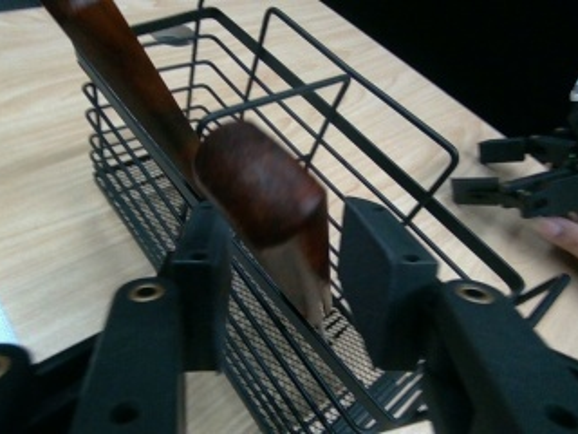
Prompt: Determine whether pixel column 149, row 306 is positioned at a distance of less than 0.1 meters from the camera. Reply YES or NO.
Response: YES.

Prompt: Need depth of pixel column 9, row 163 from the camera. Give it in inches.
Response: 10.3 inches.

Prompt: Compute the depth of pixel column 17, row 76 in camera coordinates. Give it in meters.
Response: 0.312 meters, roughly.

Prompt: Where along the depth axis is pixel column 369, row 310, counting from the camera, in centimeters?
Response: 9.0 centimeters.

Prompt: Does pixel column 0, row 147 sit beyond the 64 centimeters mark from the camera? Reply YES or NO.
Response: NO.

